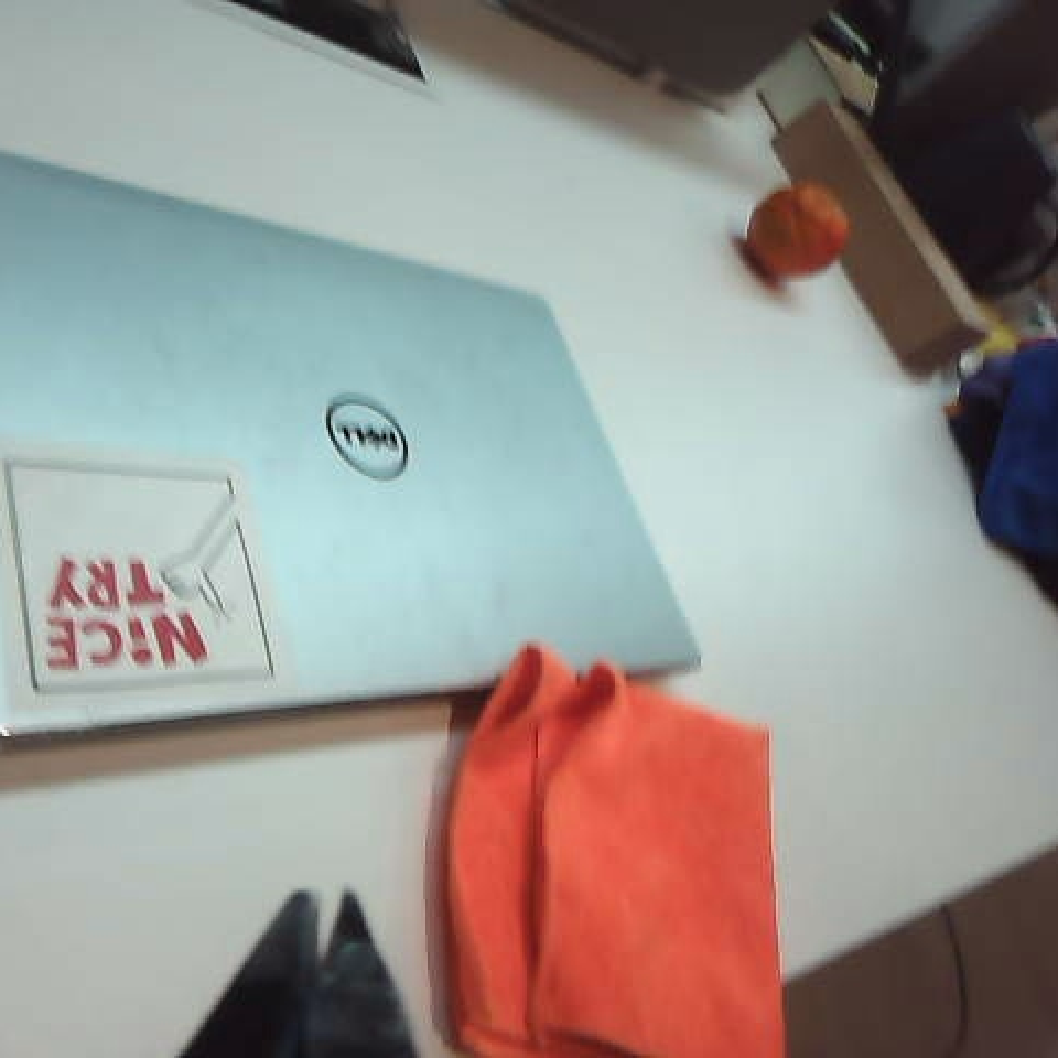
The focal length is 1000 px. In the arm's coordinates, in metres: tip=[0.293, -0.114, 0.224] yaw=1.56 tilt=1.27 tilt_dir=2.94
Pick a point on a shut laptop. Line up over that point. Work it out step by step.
Shut laptop: at (252, 422)
Spot straight below the gripper: below the picture
Offset right in the picture ≈ 0.037 m
Offset up in the picture ≈ 0.246 m
Picture right, in the arm's axes = (cos(yaw), sin(yaw)) = (cos(1.56), sin(1.56)) = (0.011, 1.000)
Picture up, in the arm's axes = (-sin(yaw), cos(yaw)) = (-1.000, 0.011)
Move = offset right · picture right + offset up · picture up = 0.037 · (0.011, 1.000) + 0.246 · (-1.000, 0.011) = (-0.246, 0.040) m
New position = tip + move = (0.293, -0.114) + (-0.246, 0.040) = (0.047, -0.074) m
Length of the move = √((-0.246)² + 0.040²) = 0.249 m
Lined up already (within 0.02 m)? 0.249 ≥ 0.02, so no
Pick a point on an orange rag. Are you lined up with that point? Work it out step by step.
Orange rag: at (613, 871)
Spot straight below the gripper: below the picture
Offset right in the picture ≈ 0.215 m
Offset up in the picture ≈ 0.119 m
Picture right, in the arm's axes = (cos(yaw), sin(yaw)) = (cos(1.56), sin(1.56)) = (0.011, 1.000)
Picture up, in the arm's axes = (-sin(yaw), cos(yaw)) = (-1.000, 0.011)
Move = offset right · picture right + offset up · picture up = 0.215 · (0.011, 1.000) + 0.119 · (-1.000, 0.011) = (-0.117, 0.216) m
New position = tip + move = (0.293, -0.114) + (-0.117, 0.216) = (0.176, 0.102) m
Length of the move = √((-0.117)² + 0.216²) = 0.246 m
Lined up (within 0.02 m)? 0.246 ≥ 0.02, so no
